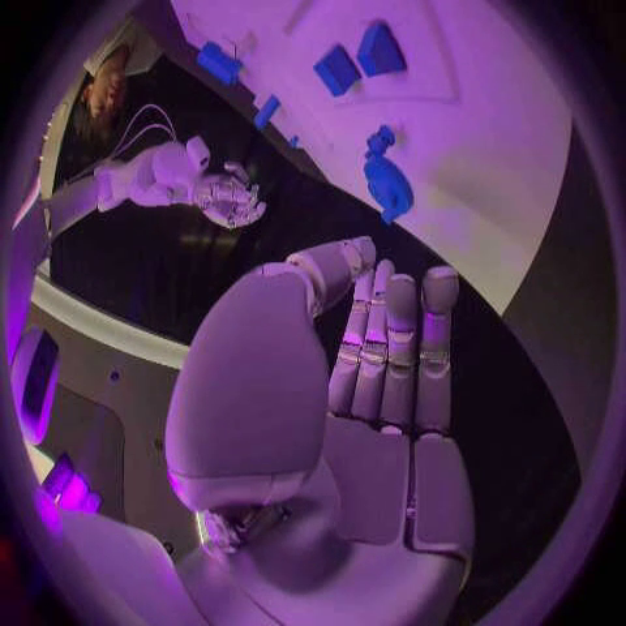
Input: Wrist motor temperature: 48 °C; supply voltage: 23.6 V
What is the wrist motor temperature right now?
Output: 48 °C
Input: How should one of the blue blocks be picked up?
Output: Grip it gently by opposite sides.
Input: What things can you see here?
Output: A robotic hand, another robotic hand and arm with thin cables, several blue objects on a pale surface, and a person in the background.
Input: Which is closer: the point located at 386,180, the spot at 198,194?
Output: the point located at 386,180
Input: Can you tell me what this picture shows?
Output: A round, purple-lit view shows a jointed robotic hand in front, with a second robotic hand and some blue pieces on a pale surface beyond it.
Input: What's the 3D distance the point located at 386,180 to the spot at 419,158? In mm, please. No need to be exact.
Output: around 41mm
